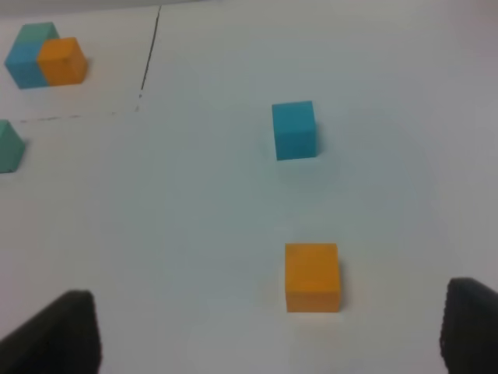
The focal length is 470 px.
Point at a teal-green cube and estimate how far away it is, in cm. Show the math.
Position in the image: (12, 146)
Opposite edges: (12, 128), (12, 171)
Size in the image = 171 - 128 = 43 px
Real size ~ 4.4 cm
Depth = focal length * real size / size in the image = 470 * 4.4 / 43 = 48.1 cm
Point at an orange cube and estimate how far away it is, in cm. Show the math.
Position in the image: (312, 264)
Opposite edges: (313, 244), (313, 312)
Size in the image = 312 - 244 = 68 px
Real size ~ 5.1 cm
Depth = focal length * real size / size in the image = 470 * 5.1 / 68 = 35.2 cm
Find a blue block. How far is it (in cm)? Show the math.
Position in the image: (294, 125)
Opposite edges: (292, 103), (298, 158)
Size in the image = sqrt((298 - 292)**2 + (158 - 103)**2) = 55 px
Real size ~ 5.4 cm
Depth = focal length * real size / size in the image = 470 * 5.4 / 55 = 46.1 cm
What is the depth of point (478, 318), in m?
0.102
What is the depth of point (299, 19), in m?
0.627
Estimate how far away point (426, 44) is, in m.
0.579
